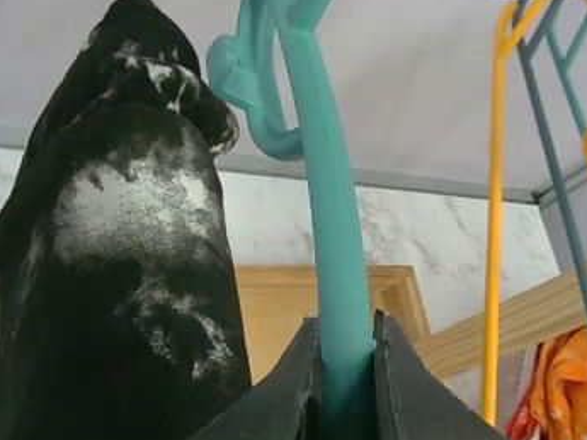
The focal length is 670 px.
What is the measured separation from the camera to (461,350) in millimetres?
666

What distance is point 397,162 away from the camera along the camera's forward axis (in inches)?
36.02

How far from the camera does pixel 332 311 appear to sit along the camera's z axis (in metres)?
0.117

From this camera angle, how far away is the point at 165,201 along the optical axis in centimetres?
20.2

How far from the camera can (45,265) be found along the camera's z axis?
0.606 ft

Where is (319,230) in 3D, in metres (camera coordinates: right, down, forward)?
(0.005, 0.002, 0.123)

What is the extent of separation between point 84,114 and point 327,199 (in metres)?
0.122

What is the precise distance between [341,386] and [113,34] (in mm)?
175

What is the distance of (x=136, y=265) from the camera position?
0.188 m

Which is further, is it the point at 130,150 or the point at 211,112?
the point at 211,112

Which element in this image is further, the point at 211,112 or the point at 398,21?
the point at 398,21

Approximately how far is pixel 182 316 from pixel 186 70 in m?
0.101

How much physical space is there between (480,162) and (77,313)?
2.798 feet

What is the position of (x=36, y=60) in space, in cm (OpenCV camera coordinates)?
(-22.7, -14.2, 62.0)

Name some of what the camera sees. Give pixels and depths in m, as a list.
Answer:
- black trousers [111, 287]: 0.184 m

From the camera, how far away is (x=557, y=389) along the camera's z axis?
0.676m

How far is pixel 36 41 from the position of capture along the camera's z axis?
601 millimetres

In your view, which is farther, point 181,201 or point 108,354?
point 181,201
